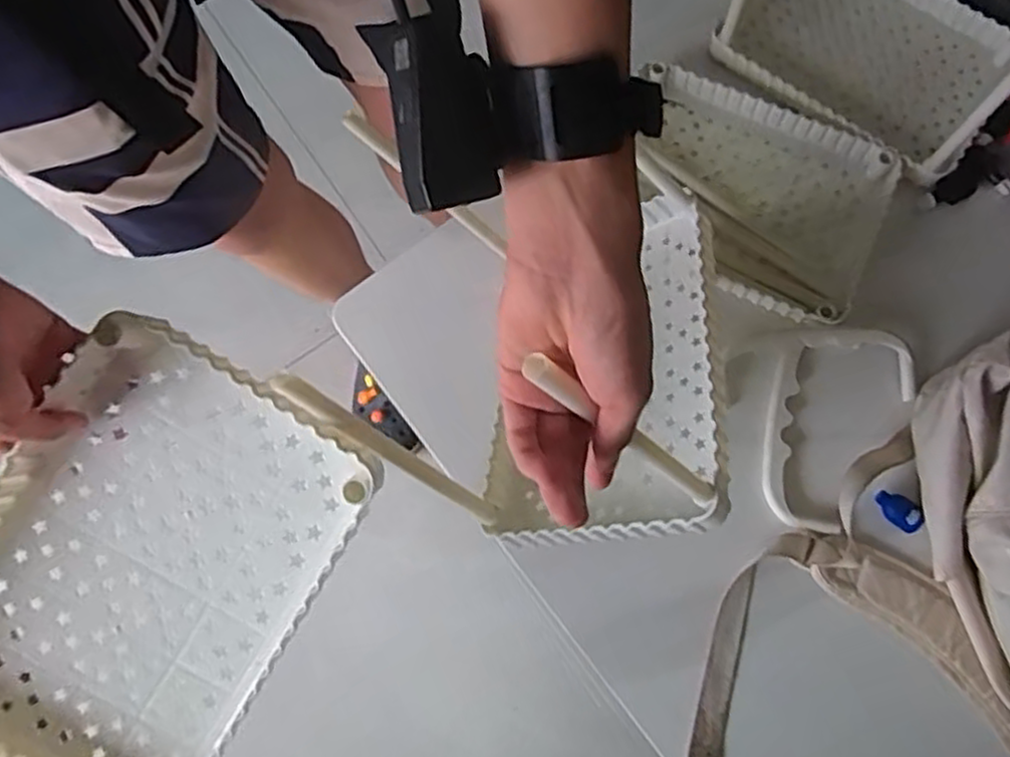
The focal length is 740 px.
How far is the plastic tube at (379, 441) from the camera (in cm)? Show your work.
Opposite edges: (273, 376), (496, 517)
Physical size ≈ 17.7 cm
Size in the image = √((496 - 273)² + (517 - 376)²) = 264 px
Depth = focal length × physical size / size in the image = 740 × 17.7 / 264 = 49.6 cm
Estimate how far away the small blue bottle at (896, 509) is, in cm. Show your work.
Opposite edges: (875, 494), (921, 526)
Physical size ≈ 5.1 cm
Size in the image = √((921 - 875)² + (526 - 494)²) = 56 px
Depth = focal length × physical size / size in the image = 740 × 5.1 / 56 = 67.4 cm
